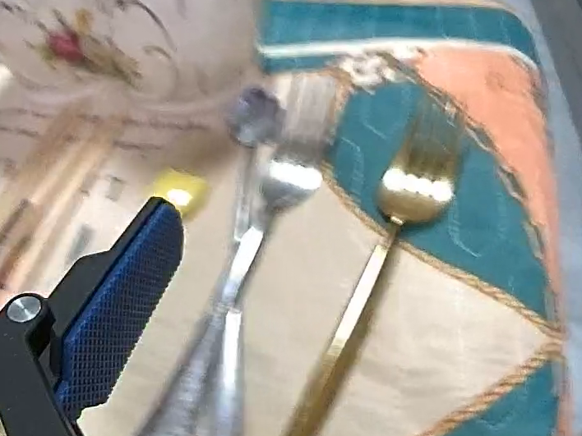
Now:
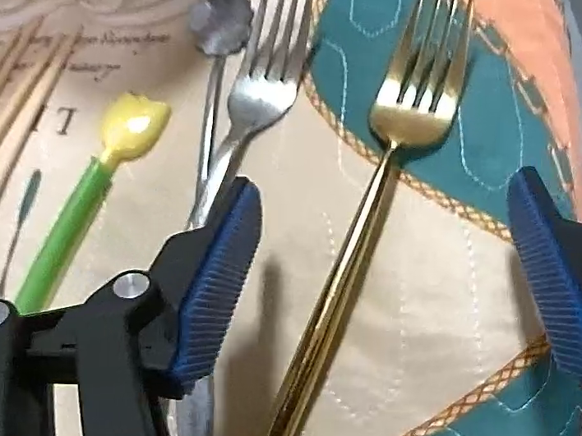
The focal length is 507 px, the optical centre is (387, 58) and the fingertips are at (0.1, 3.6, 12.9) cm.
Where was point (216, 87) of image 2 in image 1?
[248, 170]
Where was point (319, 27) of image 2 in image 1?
[338, 126]
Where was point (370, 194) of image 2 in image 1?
[374, 258]
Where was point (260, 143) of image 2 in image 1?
[287, 217]
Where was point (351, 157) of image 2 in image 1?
[362, 229]
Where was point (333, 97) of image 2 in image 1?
[348, 183]
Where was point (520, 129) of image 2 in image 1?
[502, 210]
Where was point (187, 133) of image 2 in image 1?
[222, 205]
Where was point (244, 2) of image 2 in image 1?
[274, 102]
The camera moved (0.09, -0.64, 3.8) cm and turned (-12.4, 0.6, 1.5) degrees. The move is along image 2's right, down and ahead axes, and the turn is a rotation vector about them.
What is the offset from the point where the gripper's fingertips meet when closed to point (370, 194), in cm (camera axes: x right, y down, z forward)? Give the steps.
Same point in image 1: (374, 258)
Lens distortion: too large to triangulate
Depth by eye ≈ 14.2 cm
Right of the camera = (x - centre x) × depth / focal length = (370 - 387) × 14.2 / 507 = -0.5 cm
Down from the camera = (y - centre y) × depth / focal length = (194 - 58) × 14.2 / 507 = 3.8 cm
Offset = (right, down, depth) - fingertips = (-0.5, 3.8, 14.2) - (0.1, 3.6, 12.9) = (-0.6, 0.2, 1.3) cm
Would closing now pinch that exact spot? maybe
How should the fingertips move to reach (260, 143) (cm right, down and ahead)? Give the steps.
Same point in image 1: (287, 217)
Lens distortion: too large to triangulate
Depth by eye ≈ 15.8 cm
Right of the camera ≈ -4.1 cm
Down from the camera ≈ 2.7 cm
Offset = (right, down, depth) - fingertips = (-4.1, 2.7, 15.8) - (0.1, 3.6, 12.9) = (-4.2, -0.9, 2.9) cm
Would closing now pinch that exact spot? no
